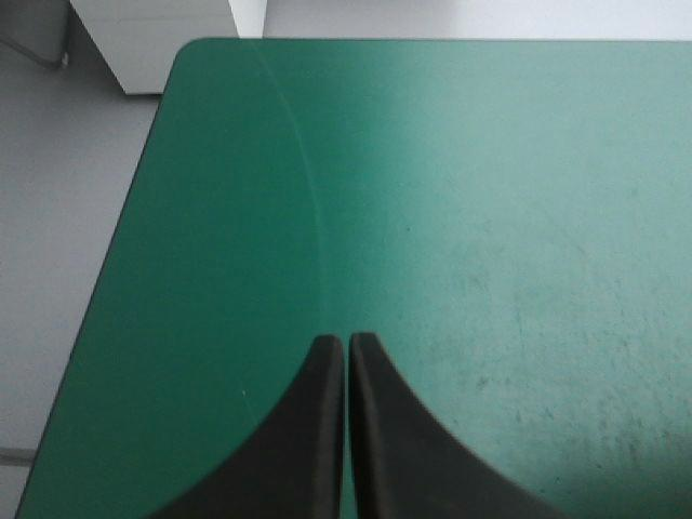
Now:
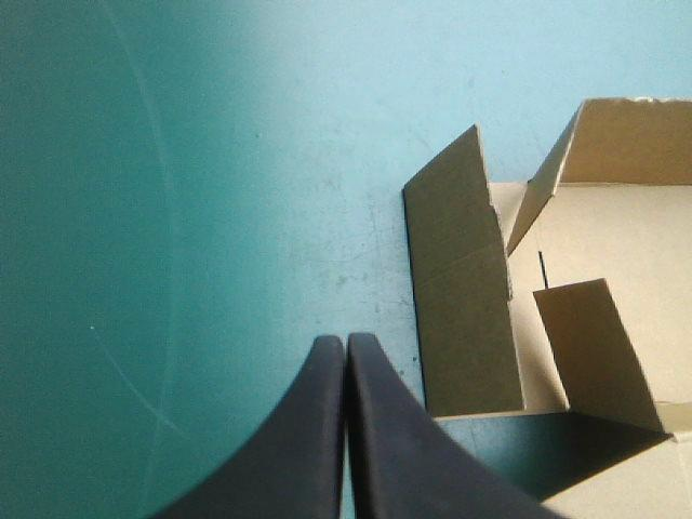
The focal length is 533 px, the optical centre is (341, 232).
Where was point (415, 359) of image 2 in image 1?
[558, 479]
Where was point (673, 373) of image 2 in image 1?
out of view
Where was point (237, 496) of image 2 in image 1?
on the gripper
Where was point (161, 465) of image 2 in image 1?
out of view
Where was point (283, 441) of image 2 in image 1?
on the gripper
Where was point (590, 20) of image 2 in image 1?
out of view
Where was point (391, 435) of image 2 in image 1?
on the gripper
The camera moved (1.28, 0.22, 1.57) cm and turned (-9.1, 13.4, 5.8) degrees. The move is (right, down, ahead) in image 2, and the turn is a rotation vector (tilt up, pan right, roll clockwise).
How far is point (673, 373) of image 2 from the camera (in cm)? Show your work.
Match in image 1: out of view, so can't triangulate
Depth ≈ 37.3 cm
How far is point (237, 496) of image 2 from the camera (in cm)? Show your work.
Match in image 1: it moves with the camera, so can't triangulate
Depth ≈ 6.2 cm
